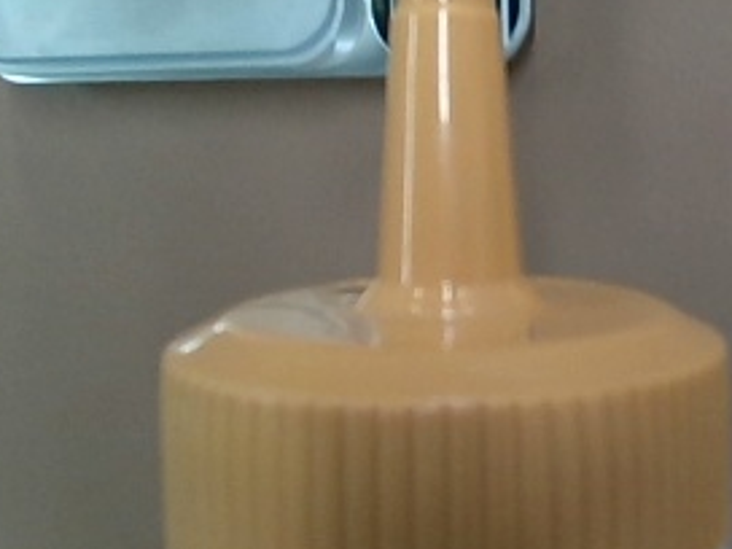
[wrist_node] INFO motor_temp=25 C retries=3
What's the depth of the sauce seen at [442, 509] in this frame? Answer in cm. Leave out the unit. -> 7
Taking depth into account, what's the distance between the sauce seen at [442, 509] and the spot at [550, 337]? Answer in cm. Leave out the unit. -> 22
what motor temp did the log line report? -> 25 C
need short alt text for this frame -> Close-up of a ribbed orange-tan nozzle cap
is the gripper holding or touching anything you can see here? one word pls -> Unclear
Distance of the spot at [542, 160] relative to the spot at [33, 300]? Answer in cm. Leave out the unit. -> 21
How far is the spot at [542, 160] from where the picture was taken? Answer in cm. Leave out the unit. -> 34
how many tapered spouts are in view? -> There is one tapered spout.
